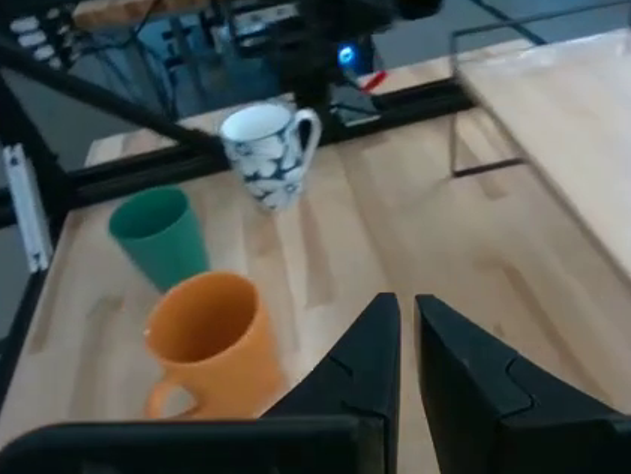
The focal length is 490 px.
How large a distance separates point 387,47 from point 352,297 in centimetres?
291.0

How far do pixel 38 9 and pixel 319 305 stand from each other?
154.6 centimetres

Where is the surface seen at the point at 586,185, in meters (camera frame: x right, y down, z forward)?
(0.189, -0.036, 0.319)

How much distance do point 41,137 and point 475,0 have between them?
3509mm

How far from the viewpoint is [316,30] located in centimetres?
39.1

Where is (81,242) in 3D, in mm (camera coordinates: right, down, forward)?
(-286, 6, 637)

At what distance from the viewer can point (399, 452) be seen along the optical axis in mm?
363

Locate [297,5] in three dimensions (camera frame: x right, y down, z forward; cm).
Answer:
(-1.3, -18.3, 38.5)

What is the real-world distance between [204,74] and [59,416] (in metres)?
2.637

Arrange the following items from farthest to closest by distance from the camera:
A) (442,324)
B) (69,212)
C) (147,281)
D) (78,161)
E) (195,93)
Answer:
(195,93)
(78,161)
(69,212)
(147,281)
(442,324)

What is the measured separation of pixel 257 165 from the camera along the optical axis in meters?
0.552

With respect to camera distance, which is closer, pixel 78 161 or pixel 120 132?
pixel 78 161

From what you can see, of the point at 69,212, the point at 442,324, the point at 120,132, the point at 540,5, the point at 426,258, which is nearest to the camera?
the point at 442,324

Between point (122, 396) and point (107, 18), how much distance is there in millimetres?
1387

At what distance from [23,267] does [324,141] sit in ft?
1.331

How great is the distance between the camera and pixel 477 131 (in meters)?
0.646

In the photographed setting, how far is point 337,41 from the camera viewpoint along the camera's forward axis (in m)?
0.389

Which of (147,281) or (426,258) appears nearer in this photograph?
(426,258)

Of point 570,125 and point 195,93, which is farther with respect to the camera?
point 195,93

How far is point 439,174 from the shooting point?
0.595 metres

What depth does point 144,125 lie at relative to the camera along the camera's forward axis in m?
0.633

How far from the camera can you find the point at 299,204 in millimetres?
607

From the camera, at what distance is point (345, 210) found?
0.579 m
